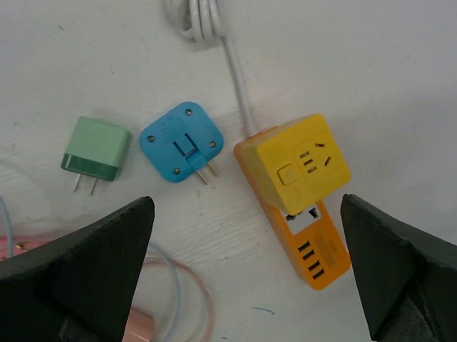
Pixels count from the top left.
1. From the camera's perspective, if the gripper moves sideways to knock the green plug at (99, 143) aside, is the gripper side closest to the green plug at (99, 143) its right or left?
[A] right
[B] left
[B]
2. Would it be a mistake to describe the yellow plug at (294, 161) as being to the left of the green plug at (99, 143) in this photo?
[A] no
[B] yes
[B]
